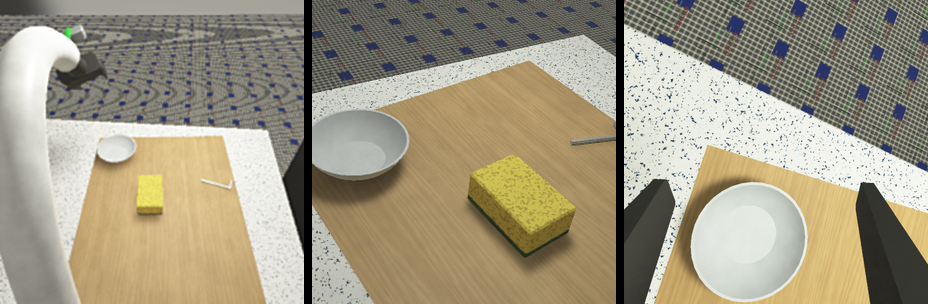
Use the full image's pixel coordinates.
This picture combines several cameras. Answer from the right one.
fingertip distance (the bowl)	24.4 cm
